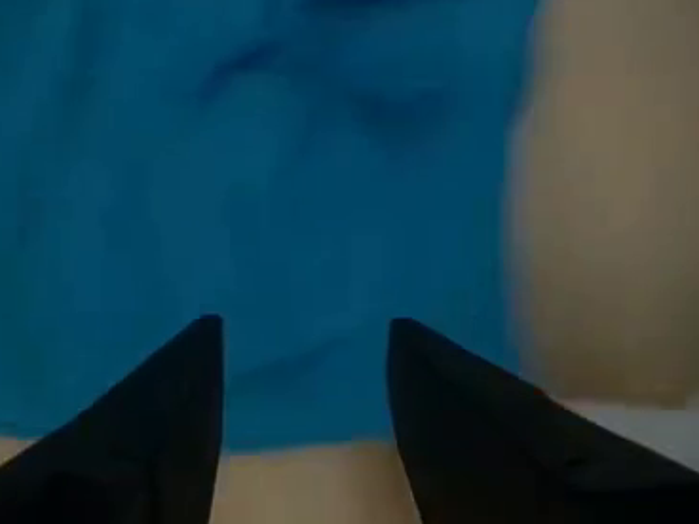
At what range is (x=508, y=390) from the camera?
81 mm

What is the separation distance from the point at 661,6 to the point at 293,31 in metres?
0.122

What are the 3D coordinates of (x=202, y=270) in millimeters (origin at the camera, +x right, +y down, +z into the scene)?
(-48, 3, 194)

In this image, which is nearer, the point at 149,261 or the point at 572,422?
the point at 572,422

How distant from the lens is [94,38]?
184 mm

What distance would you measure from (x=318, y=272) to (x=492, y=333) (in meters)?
0.061

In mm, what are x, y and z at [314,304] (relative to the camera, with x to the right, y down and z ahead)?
(-12, 14, 201)

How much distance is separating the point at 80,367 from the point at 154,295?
0.110 feet

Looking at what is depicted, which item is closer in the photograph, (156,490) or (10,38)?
(156,490)

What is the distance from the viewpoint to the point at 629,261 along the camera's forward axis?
21.8cm

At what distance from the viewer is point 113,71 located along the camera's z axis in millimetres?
185

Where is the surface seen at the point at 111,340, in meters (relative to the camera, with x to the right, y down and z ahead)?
(-0.077, 0.026, 0.190)

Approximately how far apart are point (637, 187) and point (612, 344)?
5.3 centimetres

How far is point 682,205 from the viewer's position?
0.220 m

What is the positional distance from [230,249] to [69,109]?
68 mm

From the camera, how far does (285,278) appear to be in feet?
0.652

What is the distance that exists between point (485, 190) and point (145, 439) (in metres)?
0.166

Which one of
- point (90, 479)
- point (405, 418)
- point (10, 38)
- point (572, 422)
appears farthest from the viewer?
point (10, 38)

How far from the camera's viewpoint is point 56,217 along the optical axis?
18.5 centimetres

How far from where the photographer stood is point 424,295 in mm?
207

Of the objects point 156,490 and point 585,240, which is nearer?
point 156,490

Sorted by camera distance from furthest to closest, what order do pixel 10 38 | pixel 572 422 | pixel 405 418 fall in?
1. pixel 10 38
2. pixel 405 418
3. pixel 572 422

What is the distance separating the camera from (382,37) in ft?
0.654
